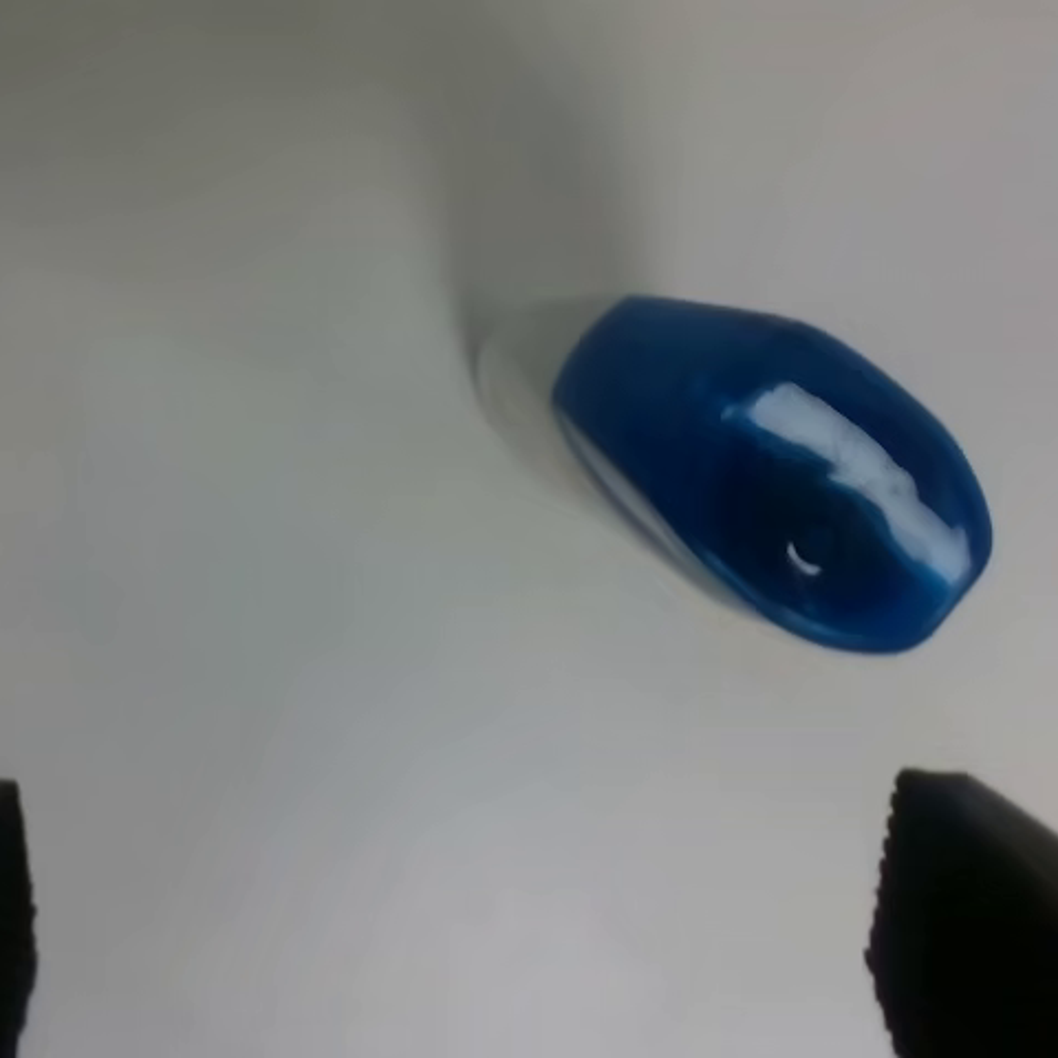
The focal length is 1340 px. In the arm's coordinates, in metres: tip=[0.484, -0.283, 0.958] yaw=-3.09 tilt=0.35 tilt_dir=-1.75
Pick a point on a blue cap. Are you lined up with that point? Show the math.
Blue cap: at (768, 472)
Spot straight below the gripper: (354, 614)
Offset right in the picture ≈ 0.043 m
Offset up in the picture ≈ 0.035 m
Picture right, in the arm's axes = (cos(yaw), sin(yaw)) = (cos(-3.09), sin(-3.09)) = (-0.999, -0.052)
Picture up, in the arm's axes = (-sin(yaw), cos(yaw)) = (0.052, -0.999)
Move = offset right × picture right + offset up × picture up = 0.043 × (-0.999, -0.052) + 0.035 × (0.052, -0.999) = (-0.041, -0.037) m
Target = tip + move = (0.484, -0.283) + (-0.041, -0.037) = (0.443, -0.320) m
Length of the move = √((-0.041)² + (-0.037)²) = 0.055 m
Lined up (within 0.02 m)? 0.055 ≥ 0.02, so no
